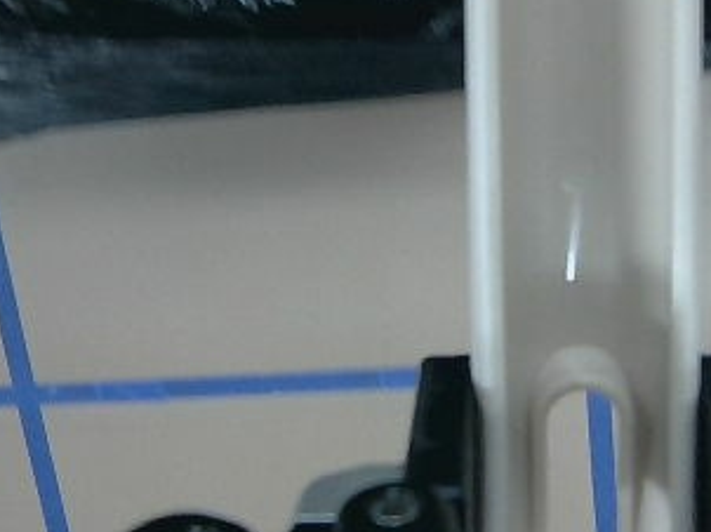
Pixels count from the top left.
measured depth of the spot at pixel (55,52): 12 inches
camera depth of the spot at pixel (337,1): 12 inches
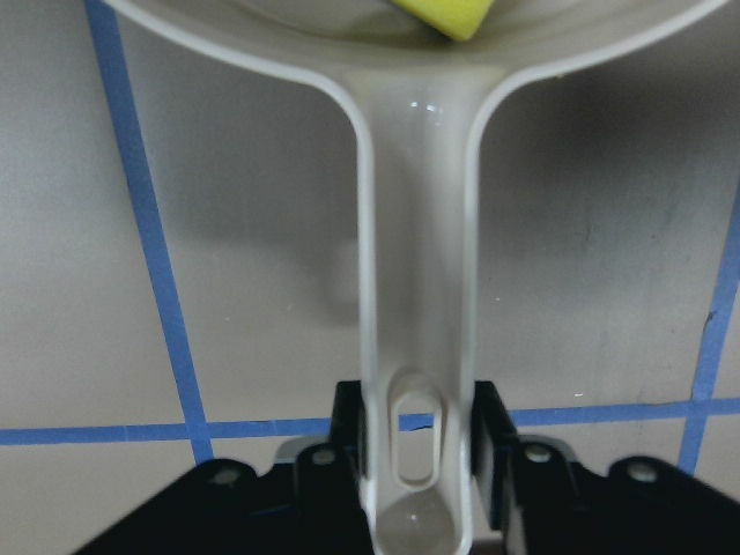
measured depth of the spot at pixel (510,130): 8 inches
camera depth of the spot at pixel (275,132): 8 inches
